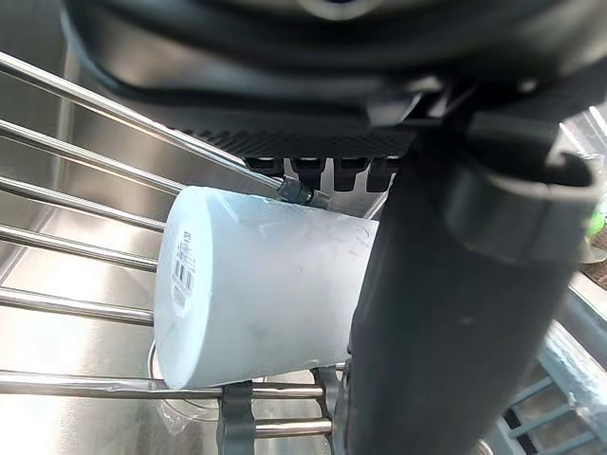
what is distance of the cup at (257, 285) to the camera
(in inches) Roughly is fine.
3in
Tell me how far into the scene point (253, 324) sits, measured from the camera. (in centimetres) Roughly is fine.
9cm
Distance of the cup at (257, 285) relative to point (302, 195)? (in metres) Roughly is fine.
0.06m
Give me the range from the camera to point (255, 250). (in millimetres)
88mm
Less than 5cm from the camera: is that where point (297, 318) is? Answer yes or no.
no
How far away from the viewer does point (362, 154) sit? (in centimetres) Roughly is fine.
7cm
